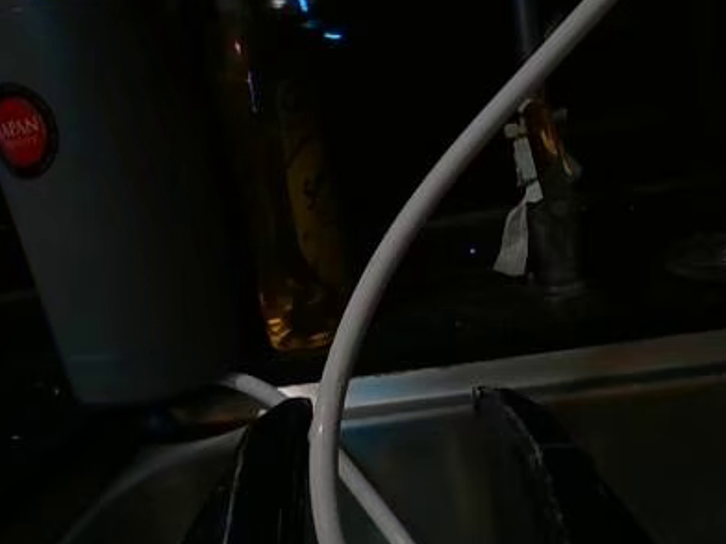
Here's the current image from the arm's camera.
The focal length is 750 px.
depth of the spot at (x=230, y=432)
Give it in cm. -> approx. 43.8 cm
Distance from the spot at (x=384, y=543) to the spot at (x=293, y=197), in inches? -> approx. 8.1 in
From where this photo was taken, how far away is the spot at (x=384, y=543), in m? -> approx. 0.403 m
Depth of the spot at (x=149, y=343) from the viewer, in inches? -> approx. 16.5 in
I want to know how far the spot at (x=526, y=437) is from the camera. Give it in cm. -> approx. 9.0 cm
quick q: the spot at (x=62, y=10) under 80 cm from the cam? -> yes
